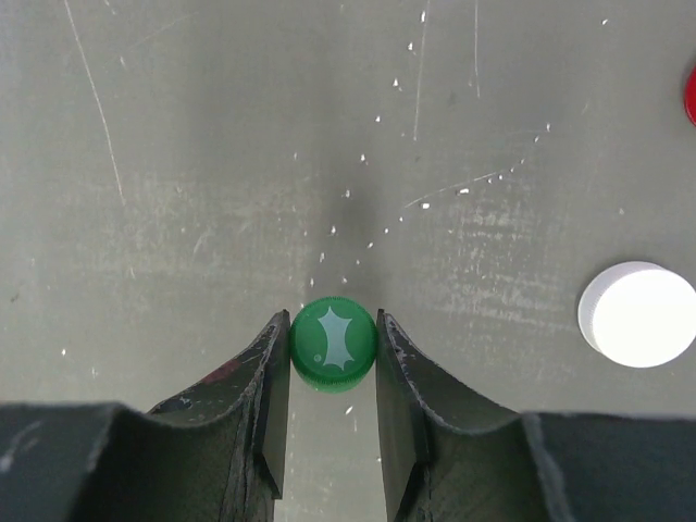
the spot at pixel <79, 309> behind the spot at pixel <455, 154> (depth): 2.7 cm
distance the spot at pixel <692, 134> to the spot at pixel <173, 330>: 21.8 cm
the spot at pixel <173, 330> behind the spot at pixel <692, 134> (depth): 3.4 cm
